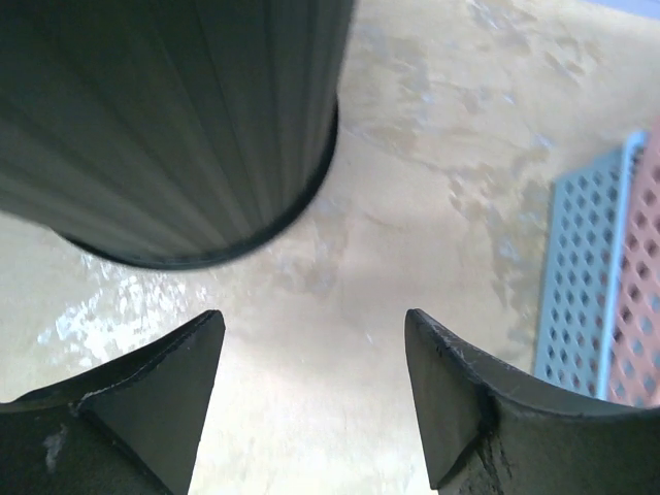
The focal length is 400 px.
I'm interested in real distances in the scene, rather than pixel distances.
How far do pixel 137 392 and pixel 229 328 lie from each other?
8.64 inches

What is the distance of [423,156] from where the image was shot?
329mm

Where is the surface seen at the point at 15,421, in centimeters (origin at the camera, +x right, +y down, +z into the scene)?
(-4.1, 2.2, 5.1)

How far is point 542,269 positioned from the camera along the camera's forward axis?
1.121 feet

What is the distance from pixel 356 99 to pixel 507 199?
0.153 meters

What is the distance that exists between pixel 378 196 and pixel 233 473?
236 millimetres

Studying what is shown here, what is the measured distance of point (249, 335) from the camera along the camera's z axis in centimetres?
29.9

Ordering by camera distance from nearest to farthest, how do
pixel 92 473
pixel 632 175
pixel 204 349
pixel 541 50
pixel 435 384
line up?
pixel 92 473
pixel 435 384
pixel 204 349
pixel 632 175
pixel 541 50

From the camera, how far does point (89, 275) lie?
11.13 inches

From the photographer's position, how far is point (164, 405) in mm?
95

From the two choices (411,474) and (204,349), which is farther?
(411,474)

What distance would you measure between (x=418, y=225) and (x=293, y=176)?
13.1 cm

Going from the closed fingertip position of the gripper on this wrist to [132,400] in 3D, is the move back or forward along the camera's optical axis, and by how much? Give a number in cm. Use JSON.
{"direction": "back", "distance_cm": 6.8}

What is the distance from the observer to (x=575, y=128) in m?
0.354

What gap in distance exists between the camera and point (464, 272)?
330 mm

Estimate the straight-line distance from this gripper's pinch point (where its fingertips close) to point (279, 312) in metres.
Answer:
0.160

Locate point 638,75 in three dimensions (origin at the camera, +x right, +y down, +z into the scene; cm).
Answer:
(28.2, -16.2, 36.8)

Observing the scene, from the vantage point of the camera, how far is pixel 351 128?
320mm

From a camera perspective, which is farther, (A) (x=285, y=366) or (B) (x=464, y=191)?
(B) (x=464, y=191)

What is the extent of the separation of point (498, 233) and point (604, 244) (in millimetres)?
81

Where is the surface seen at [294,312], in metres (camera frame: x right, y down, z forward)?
(-0.031, 0.047, 0.305)

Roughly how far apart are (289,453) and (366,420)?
2.49 inches

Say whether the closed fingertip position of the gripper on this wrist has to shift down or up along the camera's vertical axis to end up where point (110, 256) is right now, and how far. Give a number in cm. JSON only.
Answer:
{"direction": "up", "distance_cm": 2.1}

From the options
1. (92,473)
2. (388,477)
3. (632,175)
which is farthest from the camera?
(388,477)

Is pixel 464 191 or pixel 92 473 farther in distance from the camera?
pixel 464 191

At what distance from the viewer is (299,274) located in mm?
307

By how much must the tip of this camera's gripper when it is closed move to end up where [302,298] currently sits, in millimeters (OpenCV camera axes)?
(-17, 11, 159)
